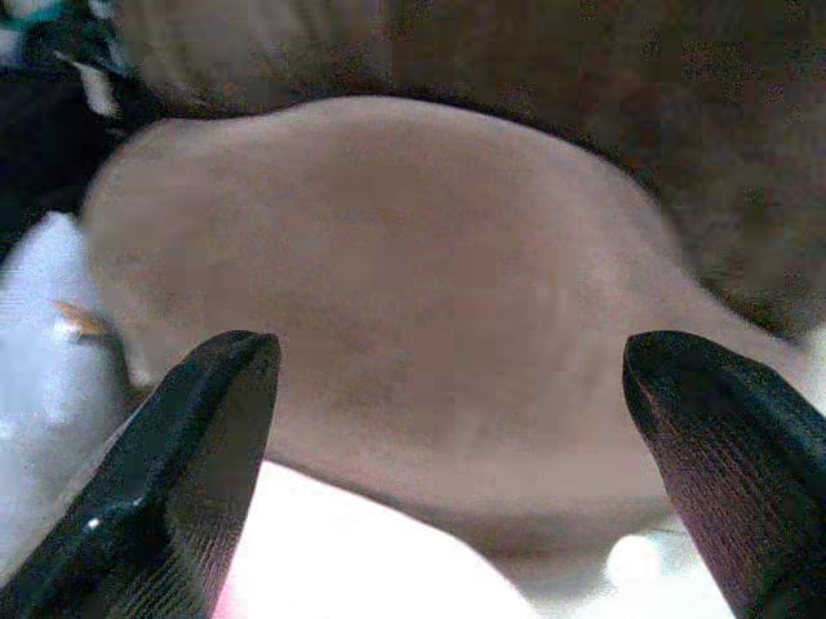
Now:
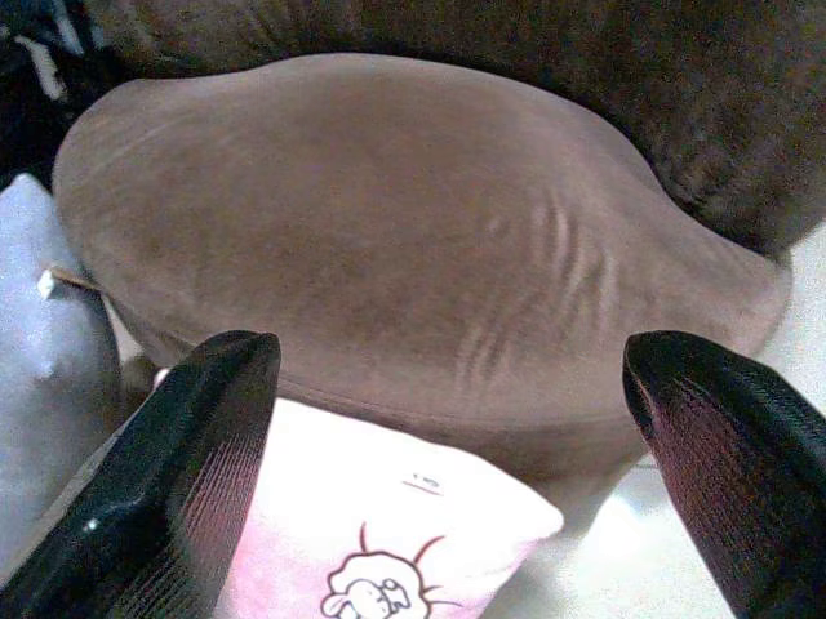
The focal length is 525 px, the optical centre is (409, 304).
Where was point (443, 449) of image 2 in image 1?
[427, 530]
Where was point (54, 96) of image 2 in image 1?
[106, 112]
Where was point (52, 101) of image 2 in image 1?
[103, 118]
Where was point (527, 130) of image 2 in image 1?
[543, 191]
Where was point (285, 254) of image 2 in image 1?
[290, 321]
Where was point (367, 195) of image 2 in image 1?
[374, 261]
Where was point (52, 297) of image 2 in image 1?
[73, 342]
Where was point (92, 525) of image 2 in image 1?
on the gripper
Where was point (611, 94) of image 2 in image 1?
[634, 153]
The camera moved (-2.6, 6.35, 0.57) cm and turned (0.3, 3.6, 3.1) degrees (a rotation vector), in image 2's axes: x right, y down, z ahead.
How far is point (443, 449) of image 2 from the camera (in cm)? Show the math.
Match in image 1: (427, 530)
Lens distortion: small
Without the rotation = (427, 530) rotated by (-0.3, -3.6, -3.1) degrees = (406, 533)
Parallax in y = 533 - 449 = 84 px
Pixels from centre = 533 - 304 = 229 px
Depth = (focal length * move down - pixels from centre * move ahead) / parallax = (525 * 6.35 - 229 * 0.57) / 84 = (3333.75 - 130.53) / 84 = 3203.22 / 84 = 38.1 cm
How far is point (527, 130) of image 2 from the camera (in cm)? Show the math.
Match in image 1: (543, 191)
Lens distortion: small
Without the rotation = (543, 191) rotated by (-0.3, -3.6, -3.1) degrees = (502, 189)
Parallax in y = 189 - 130 = 59 px
Pixels from centre = 189 - 304 = -115 px
Depth = (focal length * move down - pixels from centre * move ahead) / parallax = (525 * 6.35 - (-115) * 0.57) / 59 = (3333.75 - (-65.55)) / 59 = 3399.3 / 59 = 57.6 cm
